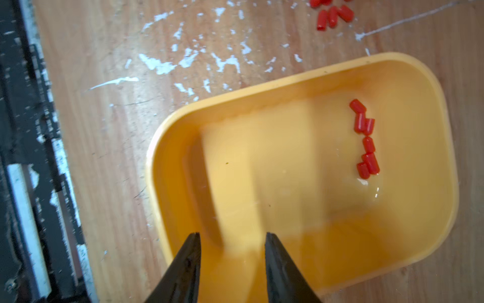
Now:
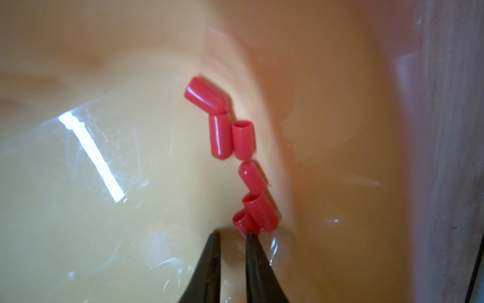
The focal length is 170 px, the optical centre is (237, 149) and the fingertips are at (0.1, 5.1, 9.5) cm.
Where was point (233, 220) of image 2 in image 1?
[358, 167]
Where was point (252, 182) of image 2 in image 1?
[371, 148]
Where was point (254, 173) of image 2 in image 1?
[371, 142]
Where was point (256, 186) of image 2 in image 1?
[373, 151]
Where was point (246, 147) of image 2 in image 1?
[371, 132]
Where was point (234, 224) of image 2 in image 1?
[356, 168]
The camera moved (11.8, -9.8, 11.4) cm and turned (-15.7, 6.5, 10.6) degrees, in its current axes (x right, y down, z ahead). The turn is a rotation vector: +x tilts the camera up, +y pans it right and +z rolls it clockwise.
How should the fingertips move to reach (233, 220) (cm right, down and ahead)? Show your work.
In image 1: (358, 167)
Lens distortion: small
With the camera's turn undone = (358, 167) rotated by (15.7, -6.5, -10.6) degrees = (331, 101)
Shift in y = 101 - 220 = -119 px
Pixels from centre = 101 - 149 = -48 px
Depth = (focal length * move down - pixels from centre * move ahead) / shift = (170 * (-9.8) - (-48) * 11.4) / (-119) = (-1666 - (-547.2)) / (-119) = -1118.8 / (-119) = 9.4 cm
Right of the camera: about -0.2 cm
Down from the camera: about 3.7 cm
From the fingertips = (right, down, depth) - fingertips = (-0.2, 3.7, 9.4) - (0.1, 5.1, 9.5) = (-0.3, -1.4, -0.1) cm
If I closed now, would that point be between the fingertips? maybe
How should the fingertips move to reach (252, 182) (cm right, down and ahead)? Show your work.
In image 1: (371, 148)
Lens distortion: small
With the camera's turn undone = (371, 148) rotated by (15.7, -6.5, -10.6) degrees = (342, 79)
Shift in y = 79 - 182 = -103 px
Pixels from centre = 79 - 149 = -70 px
Depth = (focal length * move down - pixels from centre * move ahead) / shift = (170 * (-9.8) - (-70) * 11.4) / (-103) = (-1666 - (-798)) / (-103) = -868 / (-103) = 8.4 cm
Right of the camera: about 0.7 cm
Down from the camera: about 1.5 cm
From the fingertips = (right, down, depth) - fingertips = (0.7, 1.5, 8.4) - (0.1, 5.1, 9.5) = (0.6, -3.6, -1.1) cm
If I closed now, would that point be between the fingertips? no
